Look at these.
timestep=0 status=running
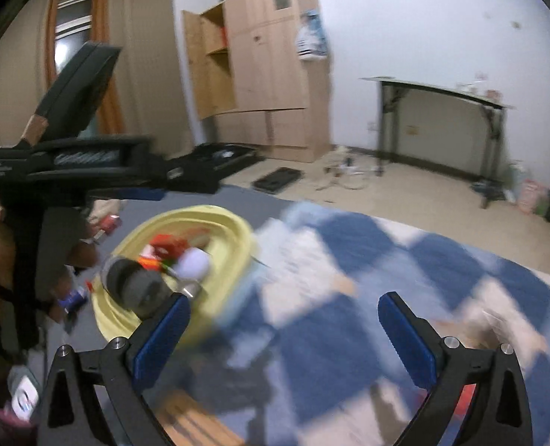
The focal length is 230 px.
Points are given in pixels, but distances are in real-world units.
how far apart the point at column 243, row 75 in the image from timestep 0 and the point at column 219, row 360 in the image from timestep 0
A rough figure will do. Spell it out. two hundred twenty-four centimetres
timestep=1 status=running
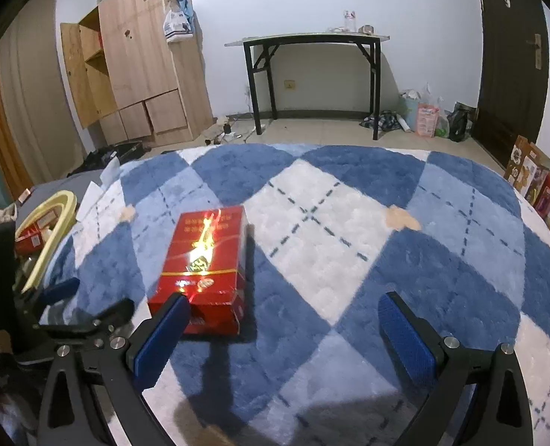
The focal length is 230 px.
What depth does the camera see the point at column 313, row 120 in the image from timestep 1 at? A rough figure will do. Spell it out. one hundred eighty-eight centimetres
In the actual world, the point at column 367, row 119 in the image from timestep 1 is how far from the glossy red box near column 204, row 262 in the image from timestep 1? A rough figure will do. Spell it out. one hundred ninety-one centimetres
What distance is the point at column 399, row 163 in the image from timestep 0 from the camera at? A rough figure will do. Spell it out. one hundred eighty-two centimetres
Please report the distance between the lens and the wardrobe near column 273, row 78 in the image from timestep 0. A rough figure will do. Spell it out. one hundred seventy-three centimetres
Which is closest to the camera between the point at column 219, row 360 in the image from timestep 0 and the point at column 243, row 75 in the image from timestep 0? the point at column 219, row 360 in the image from timestep 0
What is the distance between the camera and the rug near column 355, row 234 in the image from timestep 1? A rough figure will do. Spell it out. twenty centimetres
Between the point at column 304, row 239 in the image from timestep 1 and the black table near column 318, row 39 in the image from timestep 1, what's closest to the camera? the point at column 304, row 239 in the image from timestep 1
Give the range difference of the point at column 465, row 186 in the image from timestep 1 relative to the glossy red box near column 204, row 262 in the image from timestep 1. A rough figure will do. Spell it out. four centimetres
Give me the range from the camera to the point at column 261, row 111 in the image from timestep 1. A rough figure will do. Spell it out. one hundred ninety-nine centimetres
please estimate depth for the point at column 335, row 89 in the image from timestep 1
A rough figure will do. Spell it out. one hundred seventy-four centimetres
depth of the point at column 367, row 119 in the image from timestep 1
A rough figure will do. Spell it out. one hundred sixty-seven centimetres
